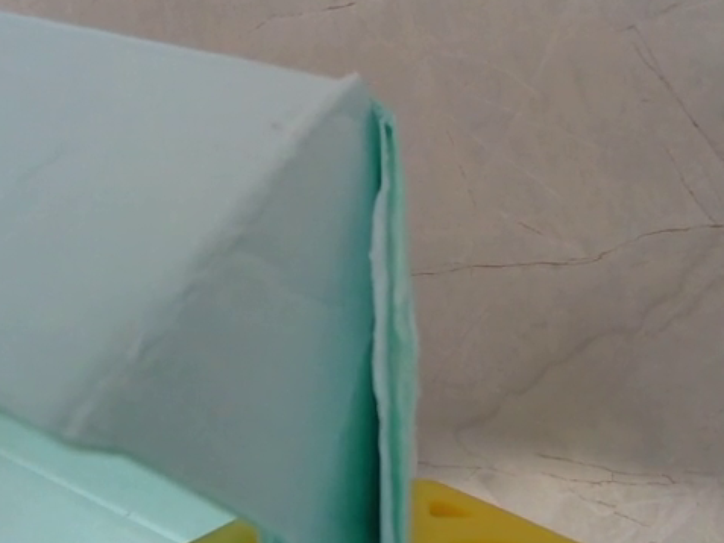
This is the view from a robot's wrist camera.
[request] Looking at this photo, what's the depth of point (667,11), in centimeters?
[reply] 14.7
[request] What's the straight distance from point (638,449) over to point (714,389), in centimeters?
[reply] 2.2
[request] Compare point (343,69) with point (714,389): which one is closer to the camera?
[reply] point (714,389)
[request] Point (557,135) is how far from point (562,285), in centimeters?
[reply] 3.9
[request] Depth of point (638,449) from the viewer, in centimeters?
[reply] 13.9
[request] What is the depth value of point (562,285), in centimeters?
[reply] 14.8
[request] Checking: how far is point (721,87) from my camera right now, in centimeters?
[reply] 14.1
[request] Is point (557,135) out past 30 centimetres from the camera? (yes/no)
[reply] No.
